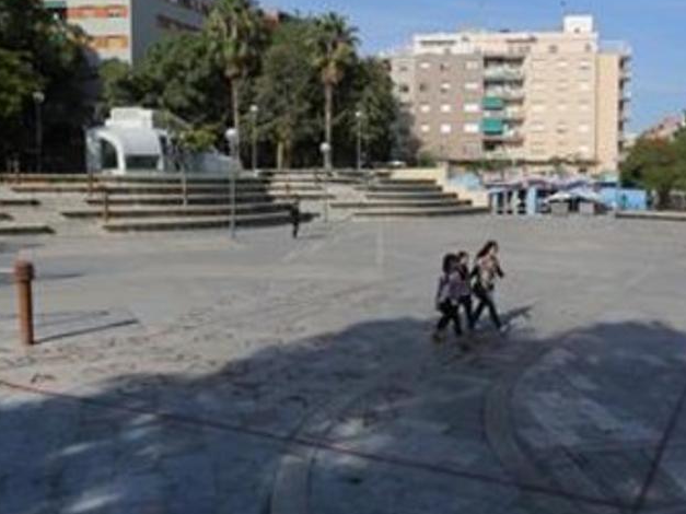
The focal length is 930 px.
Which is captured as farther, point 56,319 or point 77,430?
point 56,319

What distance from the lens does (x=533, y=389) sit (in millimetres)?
9646

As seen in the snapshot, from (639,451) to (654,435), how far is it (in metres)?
0.50

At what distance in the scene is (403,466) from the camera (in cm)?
717

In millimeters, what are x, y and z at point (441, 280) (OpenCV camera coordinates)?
(1351, 323, 12691)

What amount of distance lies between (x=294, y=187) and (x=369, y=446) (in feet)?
152

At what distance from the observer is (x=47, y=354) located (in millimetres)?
11619

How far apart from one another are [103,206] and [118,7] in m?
46.0

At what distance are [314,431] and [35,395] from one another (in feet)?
10.2

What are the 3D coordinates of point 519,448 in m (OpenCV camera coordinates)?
(1.45, 1.58, 7.57)

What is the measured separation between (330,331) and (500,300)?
495 centimetres

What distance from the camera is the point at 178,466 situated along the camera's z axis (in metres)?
7.25

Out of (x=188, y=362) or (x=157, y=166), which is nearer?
(x=188, y=362)

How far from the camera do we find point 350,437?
794 cm

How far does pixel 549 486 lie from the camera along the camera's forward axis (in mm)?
6671

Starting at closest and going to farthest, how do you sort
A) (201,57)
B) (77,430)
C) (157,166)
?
1. (77,430)
2. (157,166)
3. (201,57)

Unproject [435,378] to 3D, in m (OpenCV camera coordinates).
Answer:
(1.02, 1.34, 10.17)

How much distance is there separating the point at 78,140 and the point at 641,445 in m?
66.6

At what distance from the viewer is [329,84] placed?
213 ft

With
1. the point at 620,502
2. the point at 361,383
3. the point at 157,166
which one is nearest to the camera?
the point at 620,502

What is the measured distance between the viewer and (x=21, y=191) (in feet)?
112

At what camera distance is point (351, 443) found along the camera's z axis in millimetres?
7787
